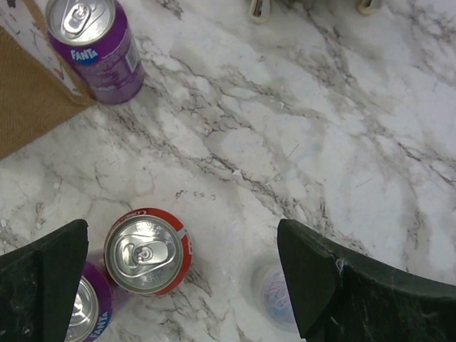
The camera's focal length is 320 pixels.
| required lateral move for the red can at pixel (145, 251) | left |
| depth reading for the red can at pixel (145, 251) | 21.9 centimeters |
